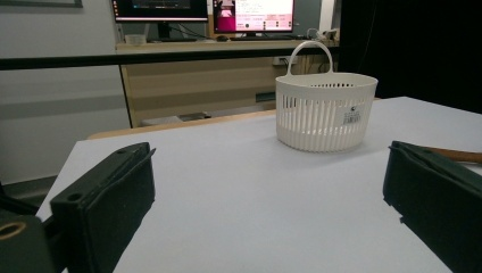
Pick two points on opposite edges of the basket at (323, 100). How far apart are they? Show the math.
Physical span ≈ 14.6 cm
Opposite edges: (276, 87), (370, 111)
Span in the image = sqrt((370 - 276)^2 + (111 - 87)^2) = 97 px
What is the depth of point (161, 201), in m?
0.273
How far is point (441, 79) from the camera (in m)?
1.074
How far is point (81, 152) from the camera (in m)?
0.390
